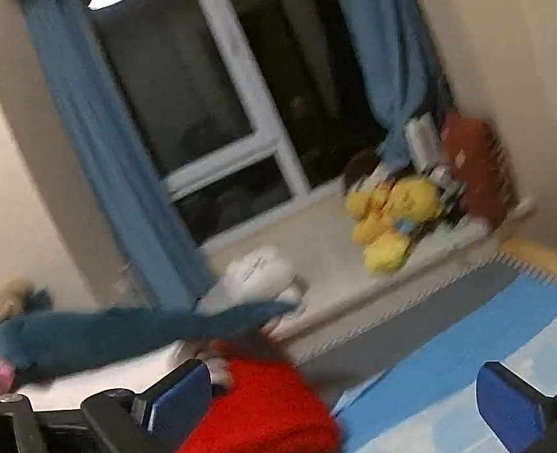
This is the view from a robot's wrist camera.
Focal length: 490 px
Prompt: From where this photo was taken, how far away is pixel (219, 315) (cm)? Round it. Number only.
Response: 116

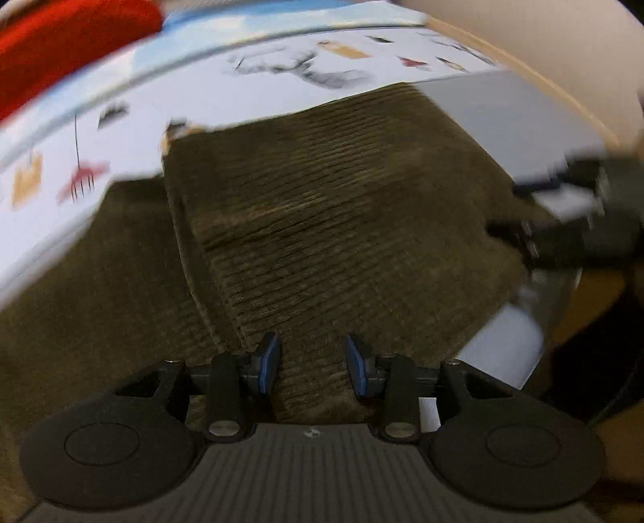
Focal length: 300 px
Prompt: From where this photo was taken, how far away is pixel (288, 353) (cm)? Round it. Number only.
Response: 14

